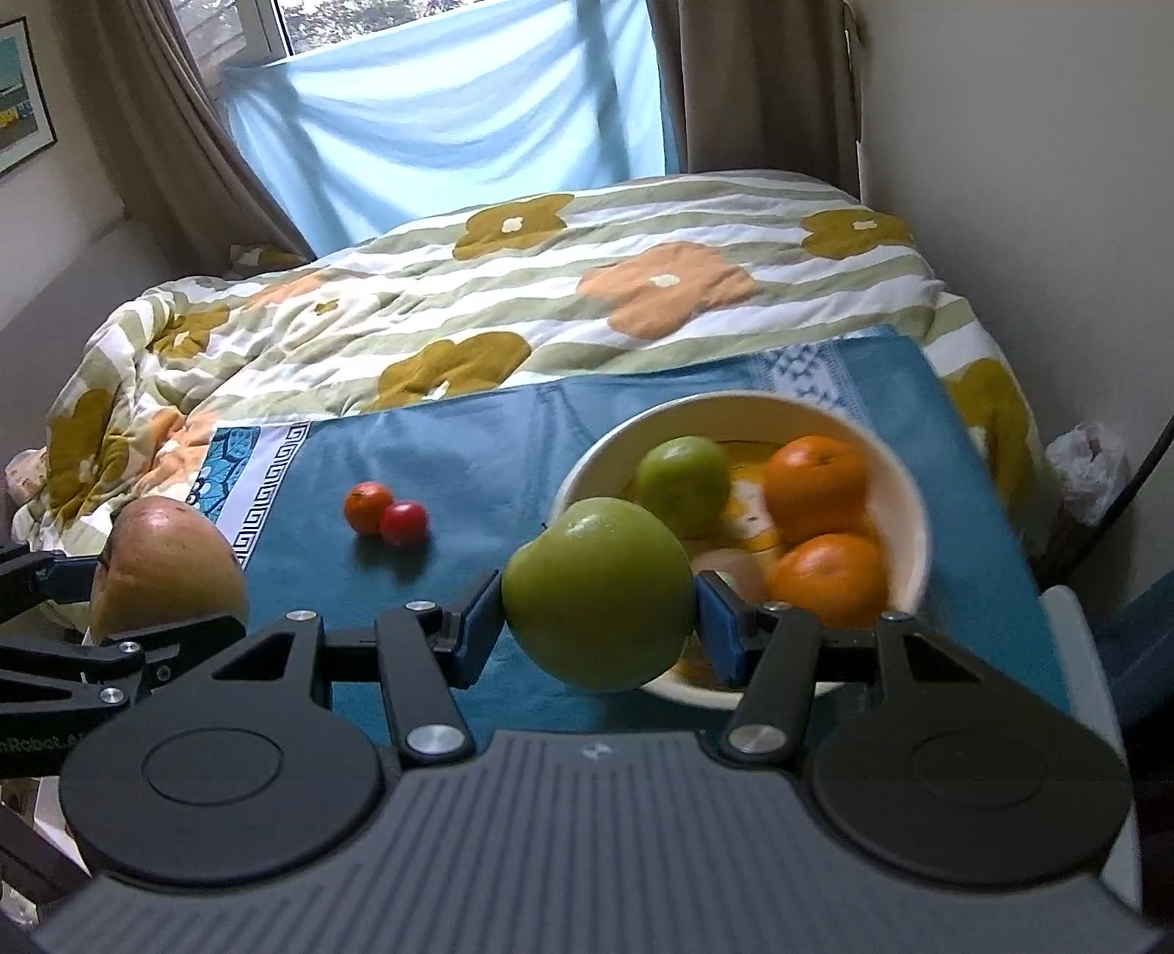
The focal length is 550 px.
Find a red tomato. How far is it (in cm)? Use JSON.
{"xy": [404, 523], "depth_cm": 32.8}
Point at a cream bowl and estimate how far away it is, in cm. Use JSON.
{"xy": [588, 470], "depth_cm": 31.5}
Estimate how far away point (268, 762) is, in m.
0.045
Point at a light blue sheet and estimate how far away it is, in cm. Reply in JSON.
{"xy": [456, 125], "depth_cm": 133.6}
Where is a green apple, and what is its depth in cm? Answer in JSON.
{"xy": [683, 474], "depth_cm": 27.6}
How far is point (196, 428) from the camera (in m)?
0.879
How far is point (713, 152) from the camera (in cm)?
127.5
